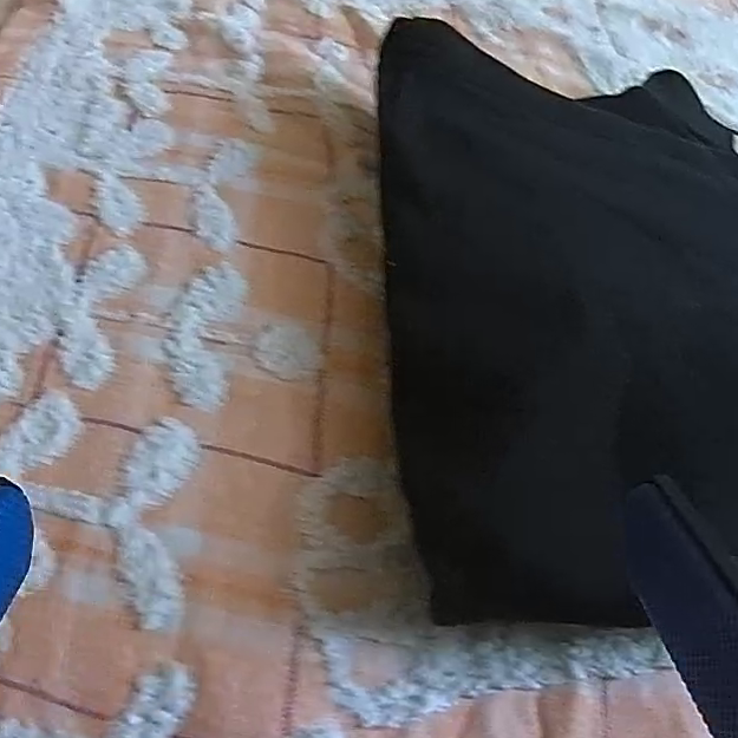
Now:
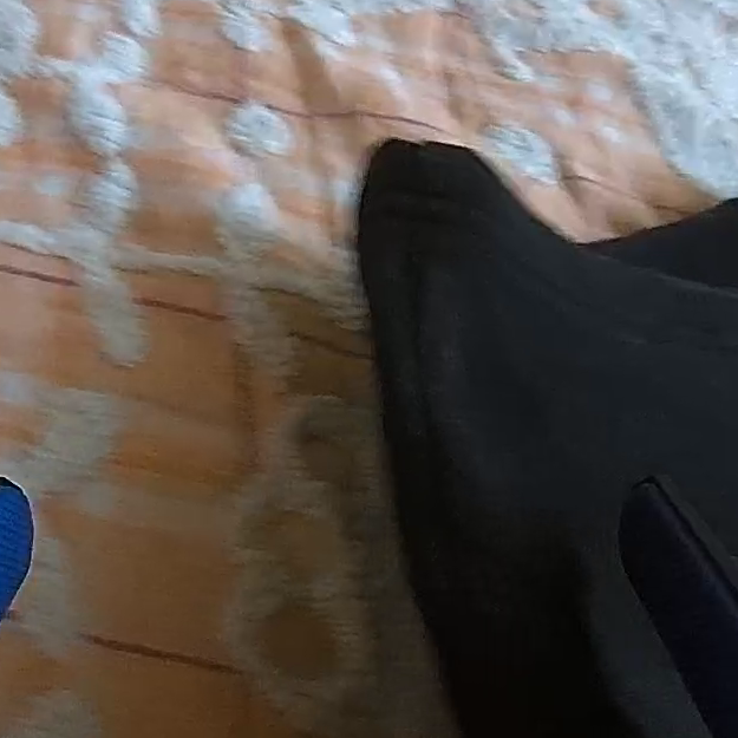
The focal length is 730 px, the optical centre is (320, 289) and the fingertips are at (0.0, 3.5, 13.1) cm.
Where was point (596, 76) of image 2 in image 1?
[543, 42]
